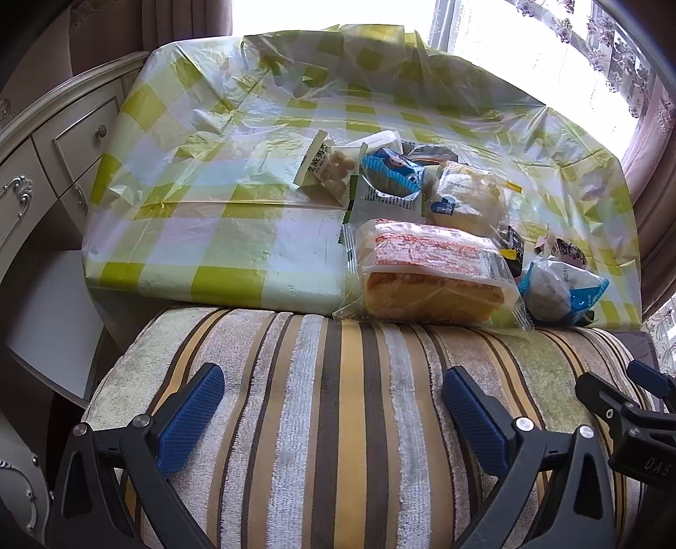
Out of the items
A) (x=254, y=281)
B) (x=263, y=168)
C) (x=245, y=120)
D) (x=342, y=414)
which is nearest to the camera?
(x=342, y=414)

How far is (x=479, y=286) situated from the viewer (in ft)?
0.46

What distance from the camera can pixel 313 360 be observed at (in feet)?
0.40

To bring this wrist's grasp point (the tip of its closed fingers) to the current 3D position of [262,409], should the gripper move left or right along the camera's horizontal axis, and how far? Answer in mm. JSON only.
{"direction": "left", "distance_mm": 30}

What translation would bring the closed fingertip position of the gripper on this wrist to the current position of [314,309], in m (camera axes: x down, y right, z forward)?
(-0.022, -0.013, 0.046)

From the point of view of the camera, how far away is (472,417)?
78mm

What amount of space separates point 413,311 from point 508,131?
1.966 ft

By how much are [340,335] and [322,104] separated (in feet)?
1.58

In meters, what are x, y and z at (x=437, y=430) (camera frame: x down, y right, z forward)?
(0.058, 0.043, 0.091)

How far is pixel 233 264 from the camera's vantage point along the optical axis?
0.19 metres

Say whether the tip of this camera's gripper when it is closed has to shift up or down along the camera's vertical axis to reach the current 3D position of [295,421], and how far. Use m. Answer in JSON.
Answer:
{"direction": "down", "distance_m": 0.018}

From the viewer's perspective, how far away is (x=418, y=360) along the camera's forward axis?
0.12 meters

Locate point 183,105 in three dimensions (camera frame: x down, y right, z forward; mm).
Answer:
(-268, -216, 255)

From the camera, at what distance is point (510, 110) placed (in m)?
0.43

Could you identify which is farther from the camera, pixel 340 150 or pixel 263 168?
pixel 263 168

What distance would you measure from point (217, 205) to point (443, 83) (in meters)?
0.61

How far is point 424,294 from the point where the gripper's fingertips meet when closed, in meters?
0.06

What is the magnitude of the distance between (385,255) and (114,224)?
274 millimetres

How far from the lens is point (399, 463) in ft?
0.26

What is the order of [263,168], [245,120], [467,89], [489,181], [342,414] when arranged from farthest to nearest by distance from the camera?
1. [467,89]
2. [245,120]
3. [263,168]
4. [489,181]
5. [342,414]

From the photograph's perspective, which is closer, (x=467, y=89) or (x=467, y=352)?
(x=467, y=352)

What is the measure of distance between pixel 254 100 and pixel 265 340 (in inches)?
18.05

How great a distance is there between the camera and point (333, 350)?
128mm

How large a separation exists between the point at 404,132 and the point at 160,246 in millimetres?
389

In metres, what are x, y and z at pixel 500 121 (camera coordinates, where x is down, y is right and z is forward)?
(-0.421, 0.412, 0.440)

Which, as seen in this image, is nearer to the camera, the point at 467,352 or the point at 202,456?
the point at 202,456

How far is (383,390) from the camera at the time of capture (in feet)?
0.36
